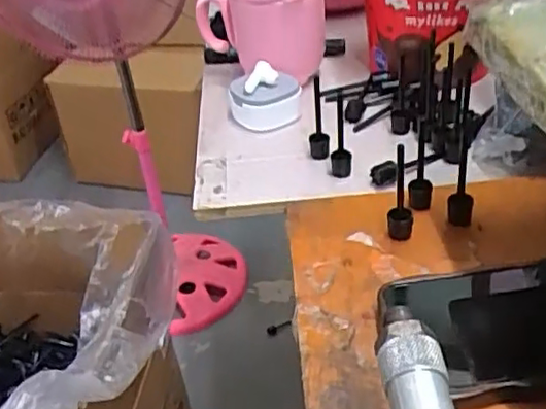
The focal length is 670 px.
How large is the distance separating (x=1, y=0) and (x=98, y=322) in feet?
1.728

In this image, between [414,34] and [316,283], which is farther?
[414,34]

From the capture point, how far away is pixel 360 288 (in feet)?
1.236

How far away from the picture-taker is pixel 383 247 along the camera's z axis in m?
0.404

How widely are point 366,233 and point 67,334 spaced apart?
79.8cm

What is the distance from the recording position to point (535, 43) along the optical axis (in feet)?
0.979

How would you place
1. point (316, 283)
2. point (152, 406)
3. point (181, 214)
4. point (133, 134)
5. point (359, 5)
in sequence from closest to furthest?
point (316, 283), point (359, 5), point (152, 406), point (133, 134), point (181, 214)

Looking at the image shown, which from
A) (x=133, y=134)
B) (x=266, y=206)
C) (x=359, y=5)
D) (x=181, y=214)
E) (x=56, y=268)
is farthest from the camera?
(x=181, y=214)

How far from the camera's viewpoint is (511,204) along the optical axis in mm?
429

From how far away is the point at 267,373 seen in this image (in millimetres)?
1229

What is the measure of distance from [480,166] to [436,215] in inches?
3.37

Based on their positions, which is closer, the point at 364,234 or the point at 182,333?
the point at 364,234

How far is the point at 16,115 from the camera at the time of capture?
1818 millimetres

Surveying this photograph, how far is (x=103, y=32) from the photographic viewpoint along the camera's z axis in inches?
43.30

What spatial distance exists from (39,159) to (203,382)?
2.973 feet

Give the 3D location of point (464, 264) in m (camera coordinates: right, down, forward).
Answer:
(0.108, 0.034, 0.380)

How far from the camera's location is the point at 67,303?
3.415ft

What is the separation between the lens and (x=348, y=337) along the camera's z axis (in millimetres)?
351

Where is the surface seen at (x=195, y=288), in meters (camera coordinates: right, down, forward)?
(-0.162, 0.176, 1.403)

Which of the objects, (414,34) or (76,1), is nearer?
(414,34)

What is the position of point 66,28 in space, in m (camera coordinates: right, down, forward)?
(-0.324, -0.276, 1.056)

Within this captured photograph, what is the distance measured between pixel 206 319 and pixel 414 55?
3.075 ft

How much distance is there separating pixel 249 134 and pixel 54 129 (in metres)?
1.376
